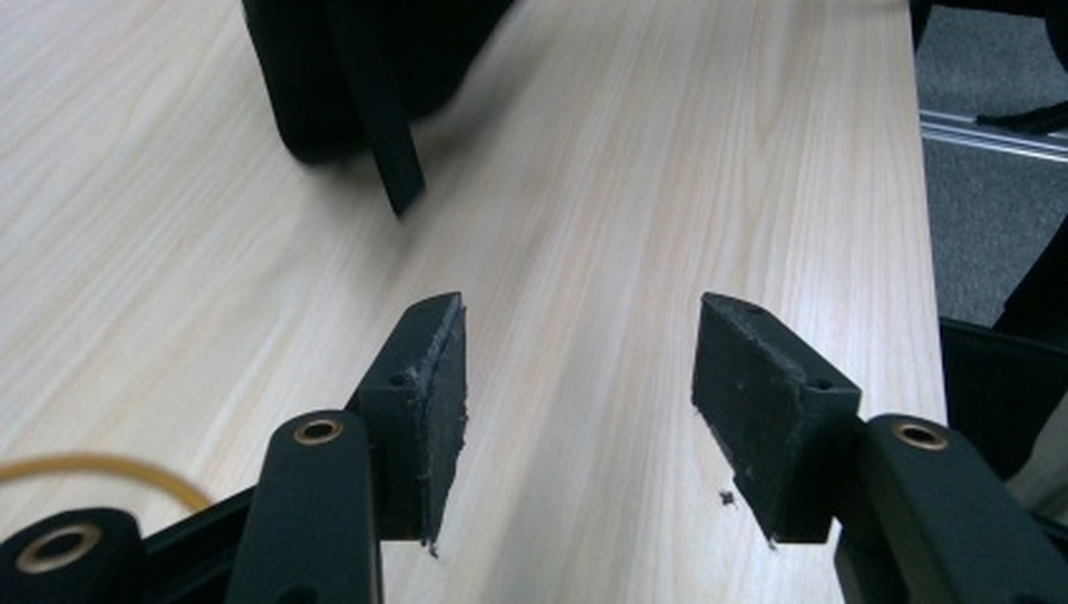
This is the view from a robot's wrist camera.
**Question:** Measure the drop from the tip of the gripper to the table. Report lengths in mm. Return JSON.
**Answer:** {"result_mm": 73}

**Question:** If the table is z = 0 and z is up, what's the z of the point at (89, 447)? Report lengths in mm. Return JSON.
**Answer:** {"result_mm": 0}

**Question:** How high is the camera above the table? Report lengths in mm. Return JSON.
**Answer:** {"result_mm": 174}

